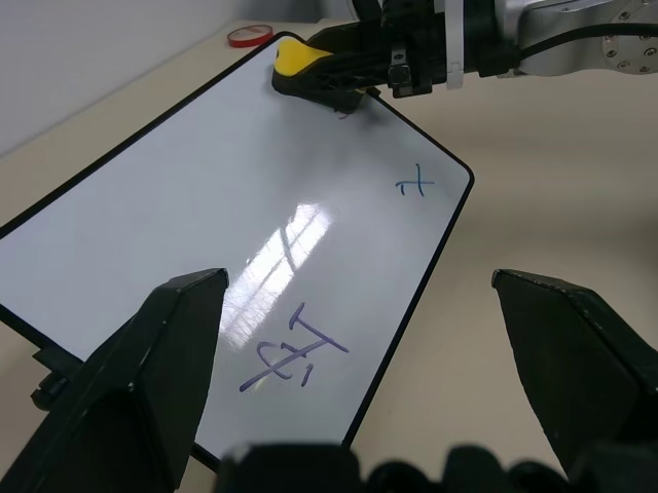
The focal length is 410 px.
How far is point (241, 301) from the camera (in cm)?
22.4
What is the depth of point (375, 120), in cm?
33.8
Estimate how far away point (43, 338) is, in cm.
17.7
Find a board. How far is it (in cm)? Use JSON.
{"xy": [325, 210], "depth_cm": 27.6}
